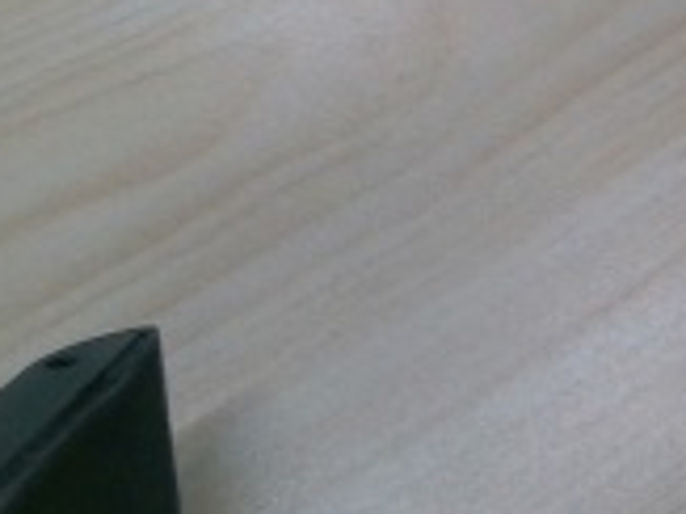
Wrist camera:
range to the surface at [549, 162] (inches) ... 4.8
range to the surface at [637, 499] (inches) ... 3.8
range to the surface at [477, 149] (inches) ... 4.9
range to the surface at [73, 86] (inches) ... 5.4
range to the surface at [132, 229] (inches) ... 4.9
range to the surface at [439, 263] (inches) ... 4.6
